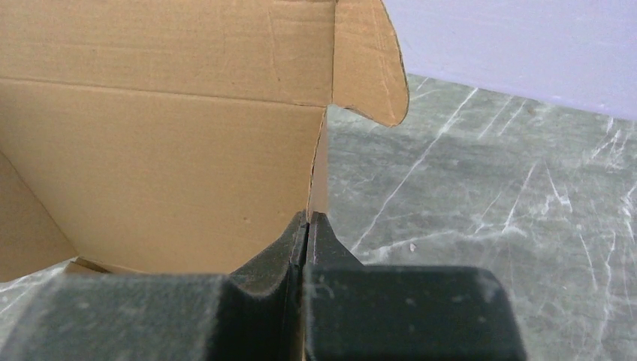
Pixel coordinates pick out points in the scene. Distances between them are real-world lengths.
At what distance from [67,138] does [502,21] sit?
43.8cm

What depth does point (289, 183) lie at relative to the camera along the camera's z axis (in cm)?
18.9

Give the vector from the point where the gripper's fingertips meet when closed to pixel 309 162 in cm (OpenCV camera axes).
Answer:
(-0.2, -2.8, 2.7)

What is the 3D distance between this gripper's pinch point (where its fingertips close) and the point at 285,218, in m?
0.060

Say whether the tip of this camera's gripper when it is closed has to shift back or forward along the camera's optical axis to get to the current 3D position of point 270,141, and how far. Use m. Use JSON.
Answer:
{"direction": "forward", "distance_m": 0.026}

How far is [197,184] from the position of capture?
0.680 ft

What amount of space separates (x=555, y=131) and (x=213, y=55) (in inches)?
16.49

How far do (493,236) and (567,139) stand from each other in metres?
0.167

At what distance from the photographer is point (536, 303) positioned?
30.5 centimetres

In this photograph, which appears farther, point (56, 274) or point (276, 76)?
point (56, 274)

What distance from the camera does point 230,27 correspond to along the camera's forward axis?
0.481ft

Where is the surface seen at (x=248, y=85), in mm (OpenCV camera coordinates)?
(-37, -46, 160)

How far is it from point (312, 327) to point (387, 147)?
398mm

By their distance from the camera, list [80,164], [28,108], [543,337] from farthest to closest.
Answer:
[543,337] → [80,164] → [28,108]

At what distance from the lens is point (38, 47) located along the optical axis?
0.570 feet

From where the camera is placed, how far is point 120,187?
0.229 meters

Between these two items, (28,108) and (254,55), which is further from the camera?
(28,108)

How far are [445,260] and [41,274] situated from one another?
18.16 inches

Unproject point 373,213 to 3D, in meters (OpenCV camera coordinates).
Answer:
(0.056, 0.040, 0.372)

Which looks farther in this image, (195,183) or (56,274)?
(56,274)

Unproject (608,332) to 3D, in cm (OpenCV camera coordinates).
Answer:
(25.3, 13.6, 28.7)

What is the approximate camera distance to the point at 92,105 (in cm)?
18.9

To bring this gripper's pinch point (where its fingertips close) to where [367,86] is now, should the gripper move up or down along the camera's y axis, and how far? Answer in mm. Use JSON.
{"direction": "up", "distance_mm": 56}

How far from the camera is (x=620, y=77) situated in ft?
1.214

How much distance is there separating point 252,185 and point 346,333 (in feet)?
0.569

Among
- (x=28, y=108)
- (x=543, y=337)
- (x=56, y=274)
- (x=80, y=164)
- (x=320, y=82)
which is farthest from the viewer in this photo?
(x=56, y=274)

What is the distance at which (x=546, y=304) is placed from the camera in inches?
11.96
